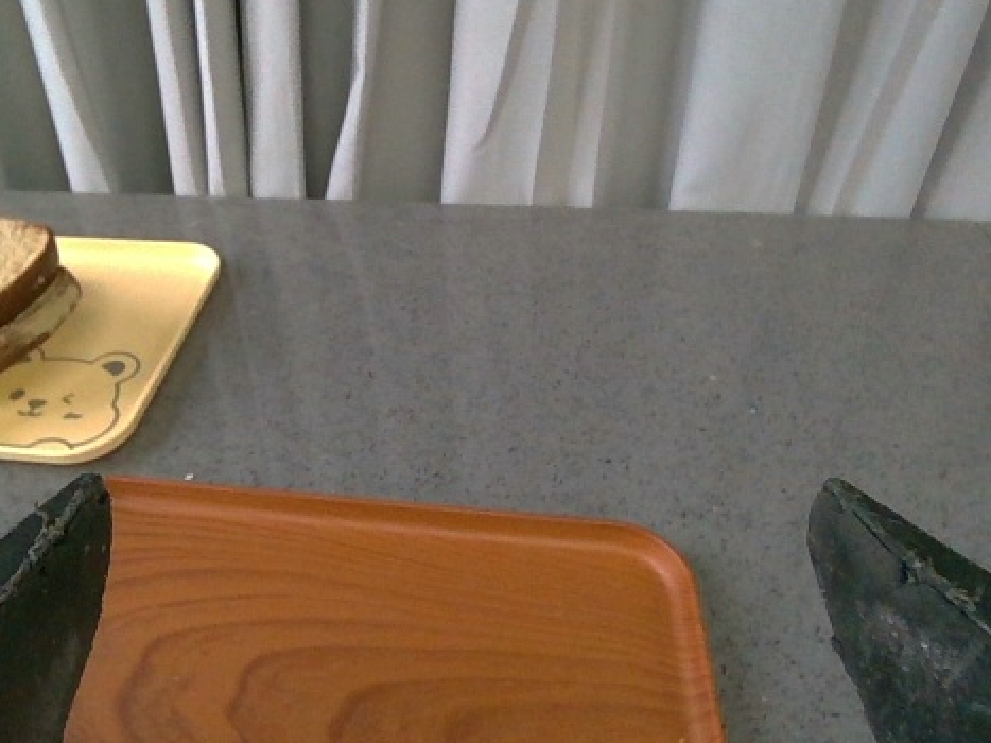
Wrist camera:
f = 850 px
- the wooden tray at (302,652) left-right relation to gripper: left
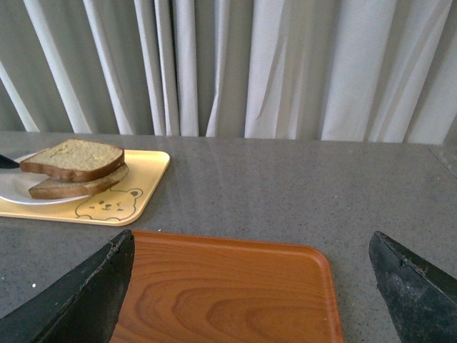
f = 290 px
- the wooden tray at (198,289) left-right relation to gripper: left
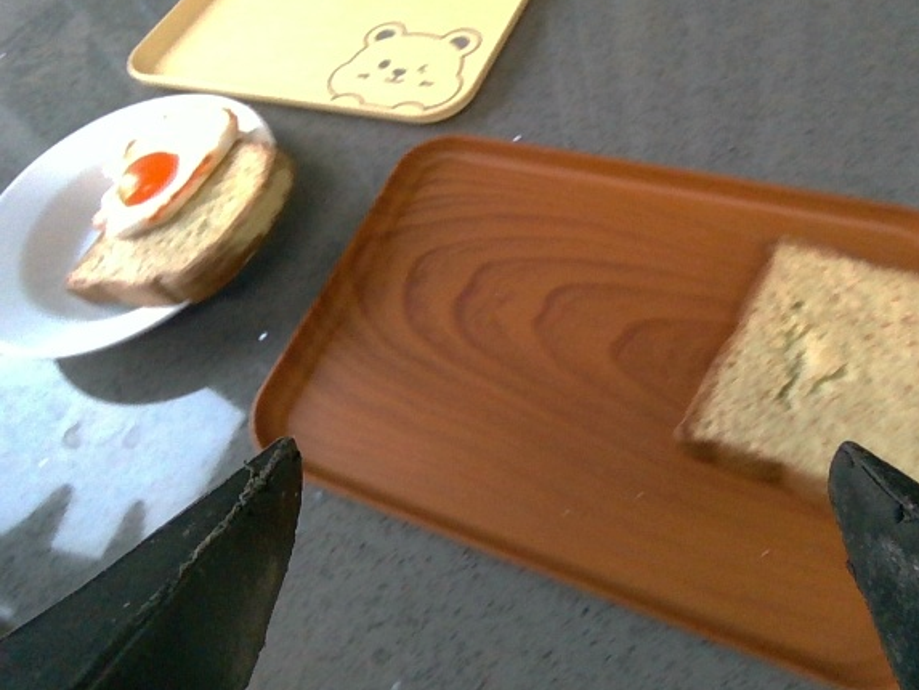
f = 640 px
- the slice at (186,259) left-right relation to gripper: left
